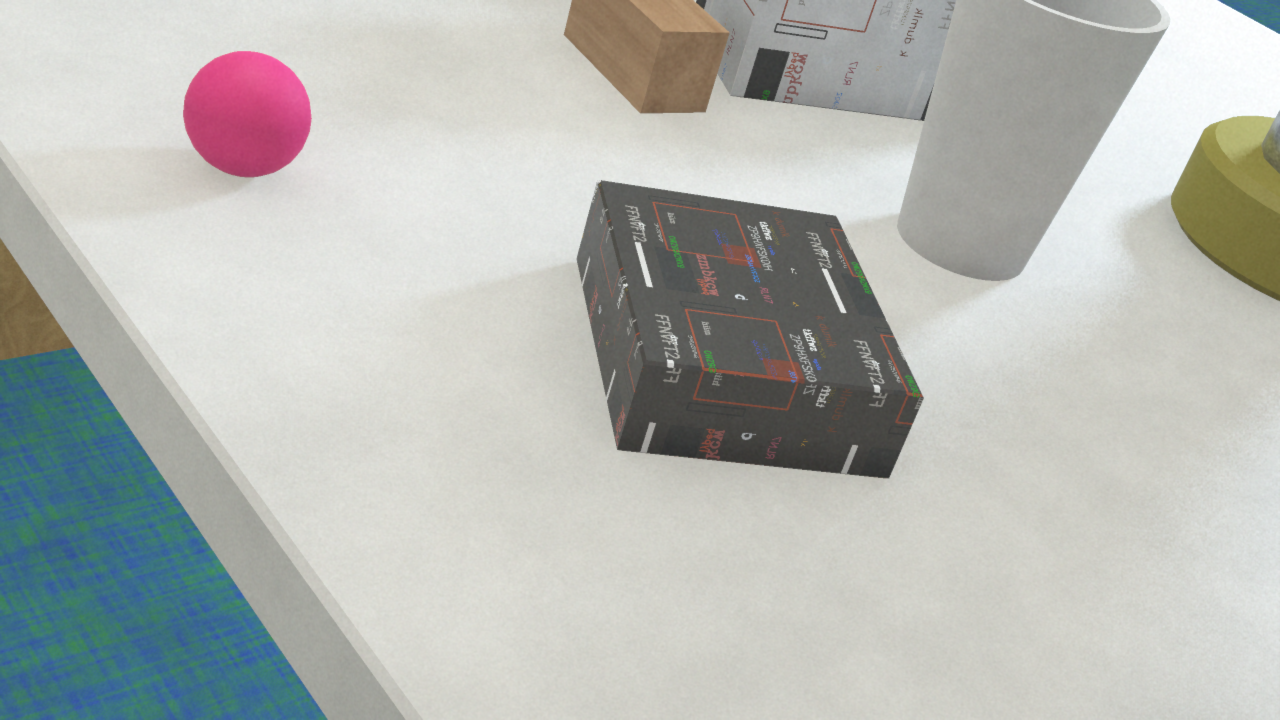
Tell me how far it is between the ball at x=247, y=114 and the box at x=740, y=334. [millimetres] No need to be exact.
154 mm
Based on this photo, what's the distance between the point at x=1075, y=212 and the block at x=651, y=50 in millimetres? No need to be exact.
174 mm
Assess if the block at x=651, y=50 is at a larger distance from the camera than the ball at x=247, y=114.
yes
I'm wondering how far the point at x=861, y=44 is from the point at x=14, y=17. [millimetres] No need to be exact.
303 mm
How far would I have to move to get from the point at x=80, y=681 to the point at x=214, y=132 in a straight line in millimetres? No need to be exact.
768 mm
